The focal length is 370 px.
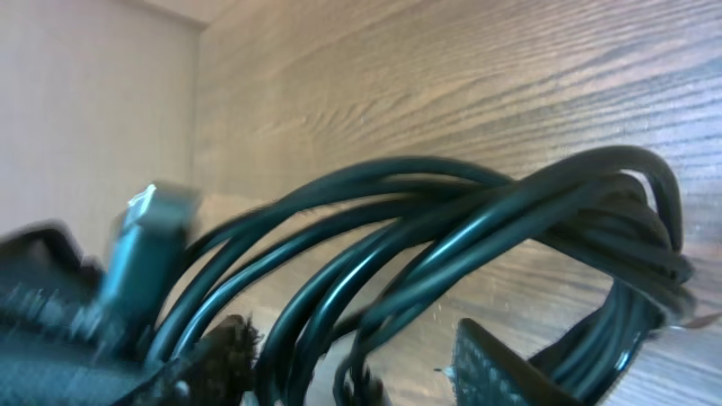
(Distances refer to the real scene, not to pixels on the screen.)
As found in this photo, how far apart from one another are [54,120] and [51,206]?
0.544 feet

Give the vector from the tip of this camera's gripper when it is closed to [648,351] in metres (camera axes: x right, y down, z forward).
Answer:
(0.178, 0.057, 0.127)

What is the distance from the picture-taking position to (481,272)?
30.6 centimetres

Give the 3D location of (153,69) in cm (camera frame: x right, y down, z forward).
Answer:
(-45.3, -29.3, 80.7)

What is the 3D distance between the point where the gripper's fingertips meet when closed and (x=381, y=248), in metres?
0.03

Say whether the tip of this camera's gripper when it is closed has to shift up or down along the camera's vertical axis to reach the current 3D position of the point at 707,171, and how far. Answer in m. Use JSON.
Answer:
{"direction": "up", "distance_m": 0.051}

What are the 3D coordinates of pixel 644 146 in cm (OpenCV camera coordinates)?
(17.9, -3.4, 22.6)

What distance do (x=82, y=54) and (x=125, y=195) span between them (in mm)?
288

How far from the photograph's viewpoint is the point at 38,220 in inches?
26.82

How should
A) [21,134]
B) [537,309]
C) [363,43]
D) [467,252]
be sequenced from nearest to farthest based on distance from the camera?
[467,252] < [537,309] < [363,43] < [21,134]

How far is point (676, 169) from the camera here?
21.4 cm

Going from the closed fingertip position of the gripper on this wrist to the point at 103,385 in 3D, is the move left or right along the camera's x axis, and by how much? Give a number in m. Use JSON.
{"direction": "left", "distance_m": 0.052}

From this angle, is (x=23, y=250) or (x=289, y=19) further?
(x=289, y=19)

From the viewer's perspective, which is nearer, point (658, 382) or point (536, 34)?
point (658, 382)

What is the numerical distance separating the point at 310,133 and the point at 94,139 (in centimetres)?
52.9

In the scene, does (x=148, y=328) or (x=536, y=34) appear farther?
(x=536, y=34)

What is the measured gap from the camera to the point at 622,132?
0.23 metres

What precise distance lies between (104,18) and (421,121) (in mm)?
749

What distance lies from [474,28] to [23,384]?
35.0 cm

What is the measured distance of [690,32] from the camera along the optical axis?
21.1cm

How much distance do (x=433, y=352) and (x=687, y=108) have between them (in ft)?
0.86

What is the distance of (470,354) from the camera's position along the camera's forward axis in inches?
3.18

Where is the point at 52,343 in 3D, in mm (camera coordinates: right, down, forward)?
(-66, 31, 78)

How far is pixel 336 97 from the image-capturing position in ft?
1.50

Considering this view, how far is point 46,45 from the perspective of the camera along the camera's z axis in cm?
67.8

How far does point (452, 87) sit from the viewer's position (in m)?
0.33

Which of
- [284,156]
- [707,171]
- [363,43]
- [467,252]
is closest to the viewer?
[467,252]
